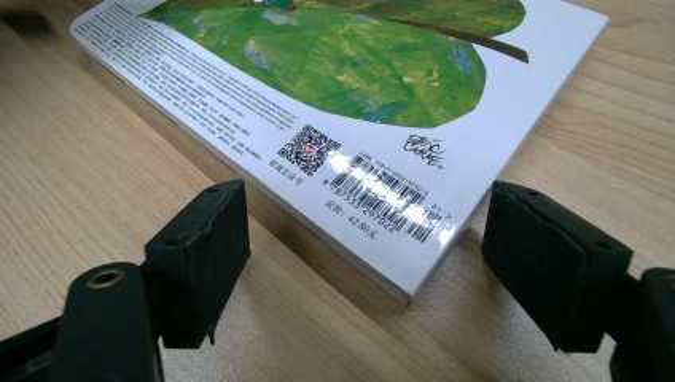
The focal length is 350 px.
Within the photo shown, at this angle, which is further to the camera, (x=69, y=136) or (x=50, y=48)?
(x=50, y=48)

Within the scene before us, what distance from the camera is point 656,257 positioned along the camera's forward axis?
10.0 cm

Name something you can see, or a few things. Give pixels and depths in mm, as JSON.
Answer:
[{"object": "book", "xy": [358, 72], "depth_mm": 121}]

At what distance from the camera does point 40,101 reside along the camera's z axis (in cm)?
14.3

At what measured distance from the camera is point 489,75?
0.384 feet

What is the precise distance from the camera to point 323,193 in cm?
9.8

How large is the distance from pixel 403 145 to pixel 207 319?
7.0cm

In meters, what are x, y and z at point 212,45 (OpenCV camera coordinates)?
(-0.049, -0.057, 0.135)

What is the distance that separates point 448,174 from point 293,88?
0.197 feet

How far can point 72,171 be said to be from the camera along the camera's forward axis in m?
0.126

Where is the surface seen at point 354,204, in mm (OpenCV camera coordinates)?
(5, 4, 98)

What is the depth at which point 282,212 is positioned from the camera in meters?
0.113

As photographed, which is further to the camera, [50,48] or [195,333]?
[50,48]

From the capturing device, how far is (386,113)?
11.2 cm

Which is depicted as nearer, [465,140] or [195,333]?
[195,333]

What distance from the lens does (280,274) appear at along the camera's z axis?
10.3 cm

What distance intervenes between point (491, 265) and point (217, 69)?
114mm
